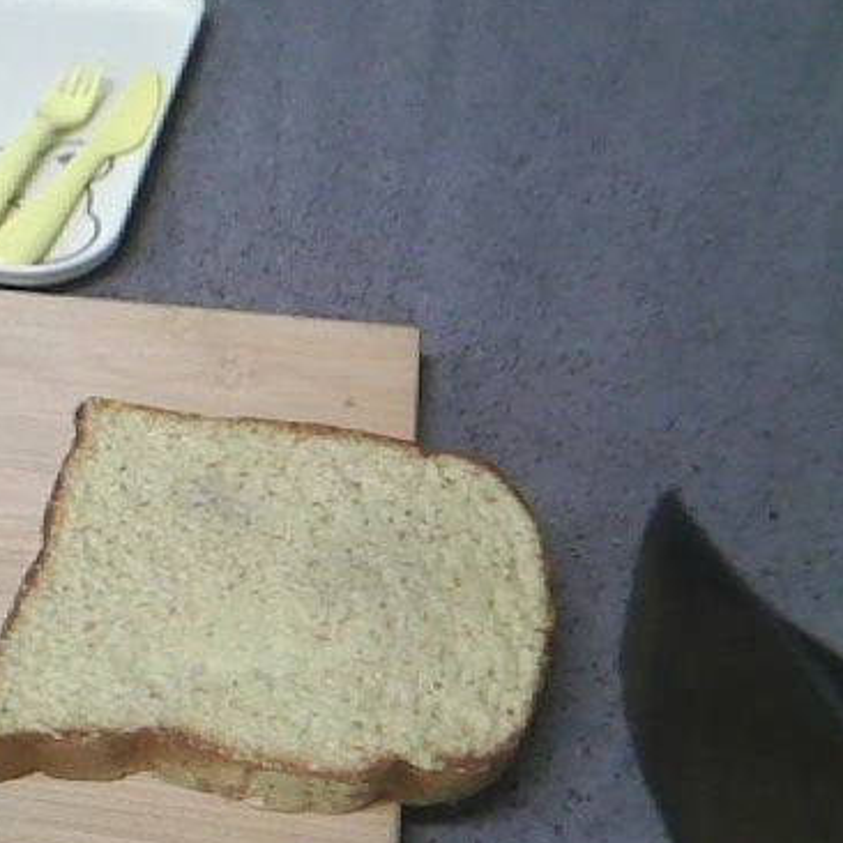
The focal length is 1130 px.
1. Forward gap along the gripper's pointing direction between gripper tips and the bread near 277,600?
About 0.165 m along the axis.
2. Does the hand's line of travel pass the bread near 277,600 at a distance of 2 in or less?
no
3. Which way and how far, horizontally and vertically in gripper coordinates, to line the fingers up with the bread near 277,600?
Shift 0.002 m left and 0.106 m down.
